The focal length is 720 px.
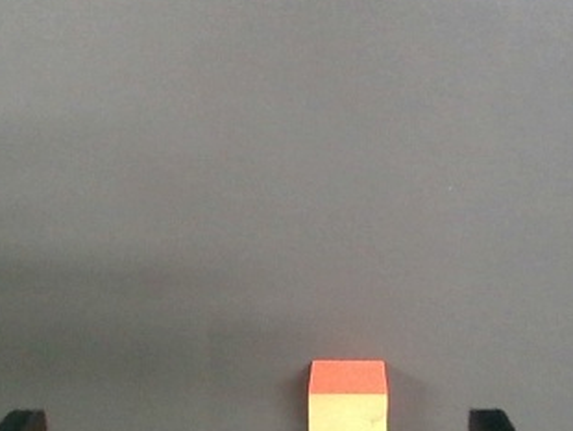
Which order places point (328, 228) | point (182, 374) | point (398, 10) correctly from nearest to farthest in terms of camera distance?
point (398, 10) < point (328, 228) < point (182, 374)

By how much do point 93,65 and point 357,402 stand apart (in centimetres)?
33.7

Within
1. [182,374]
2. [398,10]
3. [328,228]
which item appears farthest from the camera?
[182,374]

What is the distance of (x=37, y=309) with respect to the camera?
619 mm

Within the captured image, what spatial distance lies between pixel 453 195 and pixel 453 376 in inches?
6.05

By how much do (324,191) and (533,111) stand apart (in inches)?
6.85

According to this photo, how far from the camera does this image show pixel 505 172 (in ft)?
1.840

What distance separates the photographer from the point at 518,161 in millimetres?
558

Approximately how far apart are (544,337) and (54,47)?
1.514 feet

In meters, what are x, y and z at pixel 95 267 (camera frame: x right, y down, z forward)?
(-0.161, 0.043, 0.606)

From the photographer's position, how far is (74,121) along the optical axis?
1.905 ft

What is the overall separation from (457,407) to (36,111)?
1.401 ft

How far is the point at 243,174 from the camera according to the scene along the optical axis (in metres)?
0.579

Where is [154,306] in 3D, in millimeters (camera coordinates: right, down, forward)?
(-111, 76, 609)

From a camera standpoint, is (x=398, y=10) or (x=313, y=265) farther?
(x=313, y=265)

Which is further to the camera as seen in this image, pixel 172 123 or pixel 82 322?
pixel 82 322

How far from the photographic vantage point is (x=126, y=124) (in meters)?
0.578

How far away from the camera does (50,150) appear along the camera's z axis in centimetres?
58.8

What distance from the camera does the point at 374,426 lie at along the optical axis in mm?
559

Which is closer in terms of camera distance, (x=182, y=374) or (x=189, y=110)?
(x=189, y=110)

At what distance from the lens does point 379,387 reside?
56.6cm

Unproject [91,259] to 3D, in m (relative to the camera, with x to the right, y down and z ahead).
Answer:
(-0.164, 0.037, 0.605)

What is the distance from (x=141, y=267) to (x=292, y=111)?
0.182 metres
